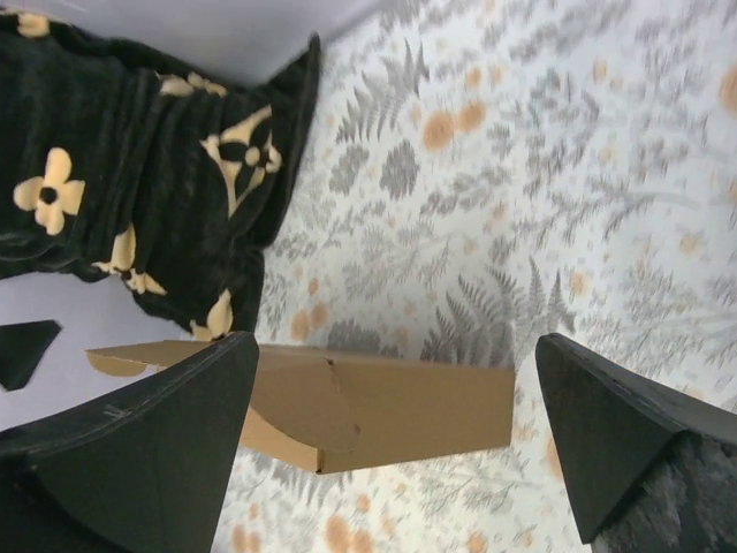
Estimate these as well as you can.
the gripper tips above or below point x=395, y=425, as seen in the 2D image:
Above.
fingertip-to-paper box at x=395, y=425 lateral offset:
1 mm left.
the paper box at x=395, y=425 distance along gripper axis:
45 mm.
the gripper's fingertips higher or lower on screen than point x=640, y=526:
Higher.
